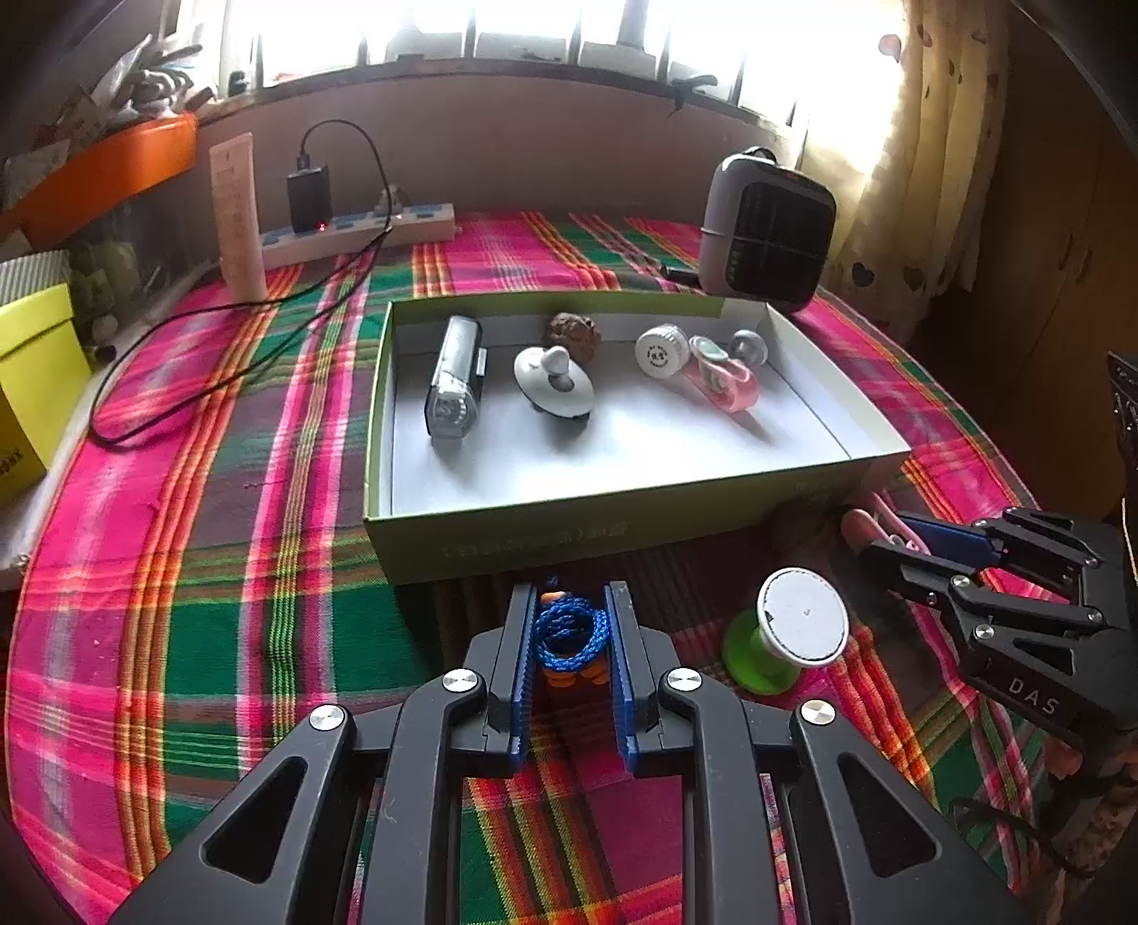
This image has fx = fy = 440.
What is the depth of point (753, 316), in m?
0.265
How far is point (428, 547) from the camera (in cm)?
12.5
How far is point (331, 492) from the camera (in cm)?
16.0
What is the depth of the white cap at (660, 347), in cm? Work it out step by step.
Real size ≈ 2.7 cm
Edges: (647, 330), (678, 371)
Size in pixels = sqrt((678 - 647)^2 + (371 - 330)^2) = 51 px
Distance from the camera = focal length * real size / size in pixels = 440 * 2.7 / 51 = 23.3 cm
